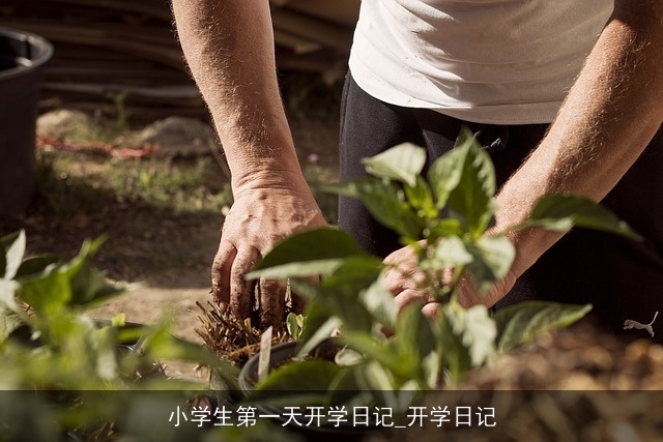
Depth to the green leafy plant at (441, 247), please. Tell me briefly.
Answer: Somewhere near 5.0 ft.
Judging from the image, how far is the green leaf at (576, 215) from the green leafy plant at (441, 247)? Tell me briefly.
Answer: approx 0.4 ft
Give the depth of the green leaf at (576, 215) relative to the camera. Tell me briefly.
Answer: Around 4.9 ft.
